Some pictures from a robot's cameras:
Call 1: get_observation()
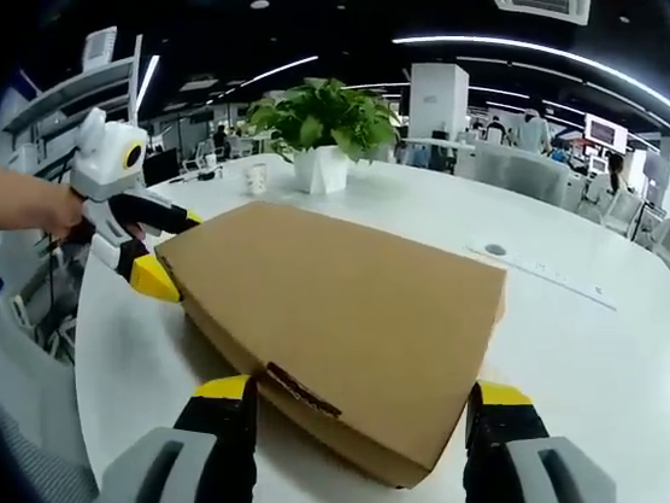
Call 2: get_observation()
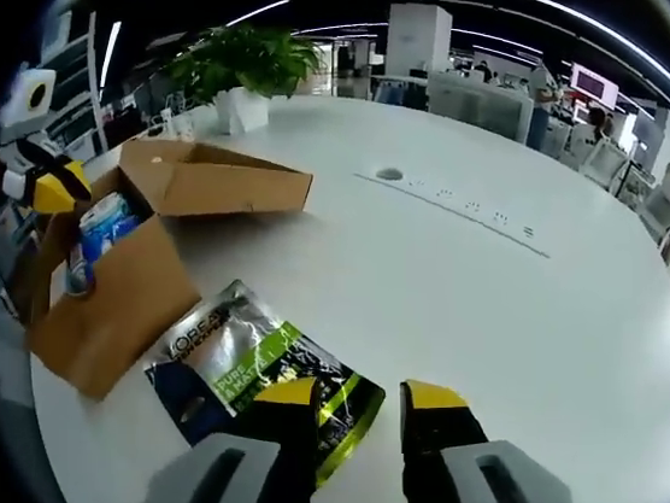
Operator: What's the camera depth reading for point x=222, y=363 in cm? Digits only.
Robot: 15.4
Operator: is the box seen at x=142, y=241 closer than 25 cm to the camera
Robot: Yes
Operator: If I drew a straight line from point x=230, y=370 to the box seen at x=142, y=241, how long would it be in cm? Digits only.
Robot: 10.6
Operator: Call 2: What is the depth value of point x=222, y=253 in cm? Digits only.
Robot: 24.3
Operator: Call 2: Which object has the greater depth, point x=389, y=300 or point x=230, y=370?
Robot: point x=389, y=300
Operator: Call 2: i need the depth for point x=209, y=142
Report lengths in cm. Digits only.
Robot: 55.7
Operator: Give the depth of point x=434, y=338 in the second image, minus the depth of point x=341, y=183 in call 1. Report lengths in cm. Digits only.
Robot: -51.1
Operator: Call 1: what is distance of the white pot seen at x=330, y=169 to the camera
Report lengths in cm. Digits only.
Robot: 62.7
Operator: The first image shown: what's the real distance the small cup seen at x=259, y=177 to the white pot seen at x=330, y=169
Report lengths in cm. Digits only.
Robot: 20.6
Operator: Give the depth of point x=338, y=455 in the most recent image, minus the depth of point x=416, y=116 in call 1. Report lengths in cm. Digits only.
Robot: -465.7
